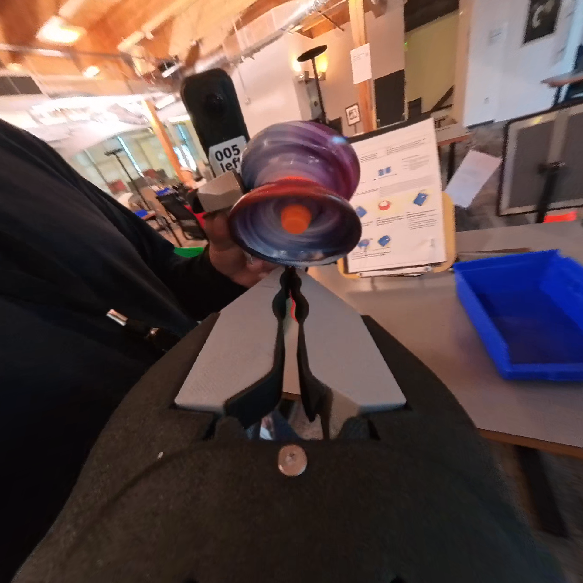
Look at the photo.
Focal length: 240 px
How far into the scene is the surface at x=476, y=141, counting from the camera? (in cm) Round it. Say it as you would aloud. four hundred fifty-seven centimetres
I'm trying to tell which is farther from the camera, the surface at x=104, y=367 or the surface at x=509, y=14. the surface at x=509, y=14
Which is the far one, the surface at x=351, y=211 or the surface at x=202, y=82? the surface at x=202, y=82
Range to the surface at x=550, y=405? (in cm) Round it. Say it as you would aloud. forty-two centimetres
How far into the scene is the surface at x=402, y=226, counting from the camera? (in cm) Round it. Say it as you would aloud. seventy-five centimetres
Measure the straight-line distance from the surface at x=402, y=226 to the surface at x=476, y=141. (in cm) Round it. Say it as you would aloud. five hundred fifty-eight centimetres
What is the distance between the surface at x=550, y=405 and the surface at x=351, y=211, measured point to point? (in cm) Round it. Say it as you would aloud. fifty-eight centimetres
